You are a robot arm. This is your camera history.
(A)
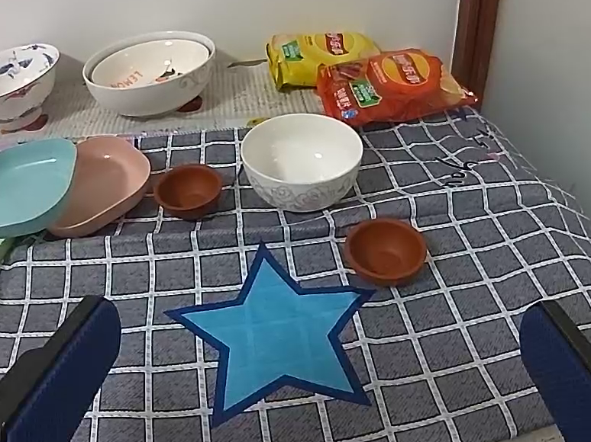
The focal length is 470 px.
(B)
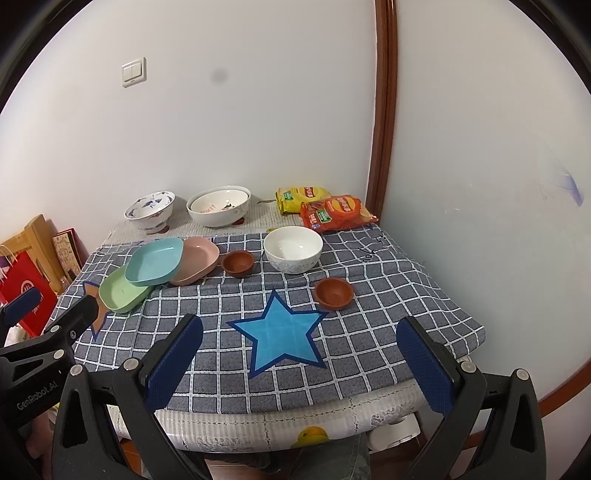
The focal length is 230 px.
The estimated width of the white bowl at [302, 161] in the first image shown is 119 millimetres.
